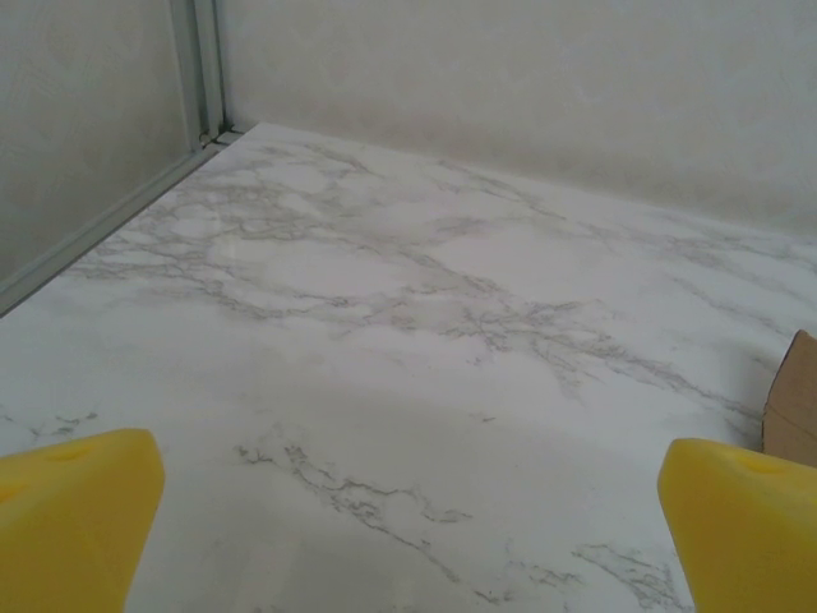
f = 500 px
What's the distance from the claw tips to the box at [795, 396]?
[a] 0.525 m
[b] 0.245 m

b

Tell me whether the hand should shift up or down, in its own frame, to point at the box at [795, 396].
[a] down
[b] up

a

